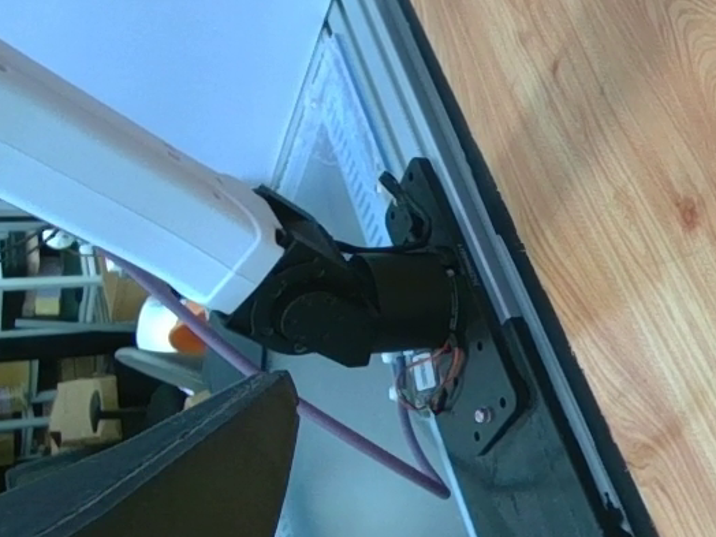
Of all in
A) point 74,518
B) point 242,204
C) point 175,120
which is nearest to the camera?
point 74,518

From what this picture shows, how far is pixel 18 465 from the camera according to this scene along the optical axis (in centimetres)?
464.7

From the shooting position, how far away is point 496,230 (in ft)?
1.750

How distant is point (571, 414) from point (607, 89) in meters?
0.176

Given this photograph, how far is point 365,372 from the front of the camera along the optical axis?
28.20 inches

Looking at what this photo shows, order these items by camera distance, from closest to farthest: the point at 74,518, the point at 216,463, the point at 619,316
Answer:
the point at 74,518 → the point at 216,463 → the point at 619,316

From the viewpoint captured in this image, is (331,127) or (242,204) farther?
(331,127)

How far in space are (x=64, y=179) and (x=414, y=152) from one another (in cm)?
26.6

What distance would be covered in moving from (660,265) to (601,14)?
5.25 inches

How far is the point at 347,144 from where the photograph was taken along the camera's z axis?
737 millimetres

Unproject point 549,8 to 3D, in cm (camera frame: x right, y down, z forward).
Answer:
(10.6, -14.3, 47.6)

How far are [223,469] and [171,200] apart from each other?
1.109ft

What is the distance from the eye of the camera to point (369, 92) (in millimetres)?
696

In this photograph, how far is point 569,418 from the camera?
18.68 inches

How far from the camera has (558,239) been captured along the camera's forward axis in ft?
1.559

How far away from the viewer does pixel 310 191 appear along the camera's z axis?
0.822m

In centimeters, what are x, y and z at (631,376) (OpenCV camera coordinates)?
(13.6, 5.4, 42.0)

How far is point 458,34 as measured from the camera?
22.46 inches

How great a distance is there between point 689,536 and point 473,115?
292 mm

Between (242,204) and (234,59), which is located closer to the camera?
(242,204)

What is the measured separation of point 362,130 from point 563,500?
0.351 meters

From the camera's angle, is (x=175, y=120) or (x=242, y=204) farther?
(x=175, y=120)

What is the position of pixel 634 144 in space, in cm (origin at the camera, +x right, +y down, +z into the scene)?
(13.4, -6.1, 41.3)
